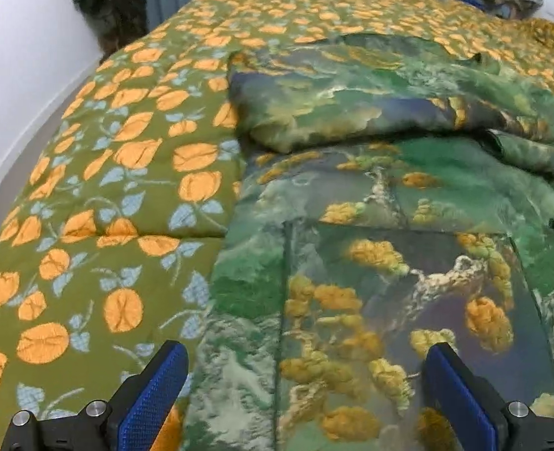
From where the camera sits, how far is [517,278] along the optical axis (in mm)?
144

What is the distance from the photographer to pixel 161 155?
230 mm

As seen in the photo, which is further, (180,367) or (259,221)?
(259,221)

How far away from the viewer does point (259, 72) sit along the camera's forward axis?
267 mm

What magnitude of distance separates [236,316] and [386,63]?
0.962 ft

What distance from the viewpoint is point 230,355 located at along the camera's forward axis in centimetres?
13.0

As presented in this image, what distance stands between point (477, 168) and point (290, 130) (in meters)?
0.148

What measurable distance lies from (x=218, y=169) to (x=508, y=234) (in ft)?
0.700

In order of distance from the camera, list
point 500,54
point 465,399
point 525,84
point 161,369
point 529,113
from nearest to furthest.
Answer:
point 465,399, point 161,369, point 529,113, point 525,84, point 500,54

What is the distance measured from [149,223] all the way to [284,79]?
0.171m

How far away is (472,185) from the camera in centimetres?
18.4

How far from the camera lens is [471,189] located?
182 millimetres

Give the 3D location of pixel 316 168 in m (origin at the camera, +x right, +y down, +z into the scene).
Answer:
(0.026, -0.039, 0.203)

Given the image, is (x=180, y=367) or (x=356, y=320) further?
(x=356, y=320)

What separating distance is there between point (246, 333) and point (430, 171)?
0.165 metres

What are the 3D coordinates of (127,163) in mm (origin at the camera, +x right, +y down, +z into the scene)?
(-125, -54, 228)

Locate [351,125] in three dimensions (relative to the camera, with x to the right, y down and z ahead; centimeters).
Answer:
(5.5, -7.7, 21.8)

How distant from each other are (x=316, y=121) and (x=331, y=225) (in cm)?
9.4

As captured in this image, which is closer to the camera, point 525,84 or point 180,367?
point 180,367

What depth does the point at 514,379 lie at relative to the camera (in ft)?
0.347

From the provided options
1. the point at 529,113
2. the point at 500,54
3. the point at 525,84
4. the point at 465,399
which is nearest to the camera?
the point at 465,399

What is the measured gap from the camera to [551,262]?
0.488ft

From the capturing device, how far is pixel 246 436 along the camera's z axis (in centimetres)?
10.5
